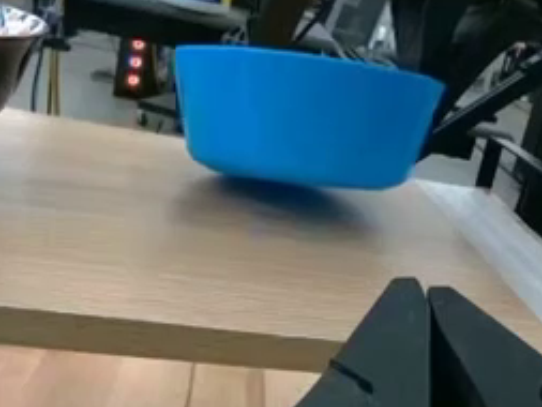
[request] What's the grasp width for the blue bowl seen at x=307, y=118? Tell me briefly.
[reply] I'd estimate 5.1 cm.
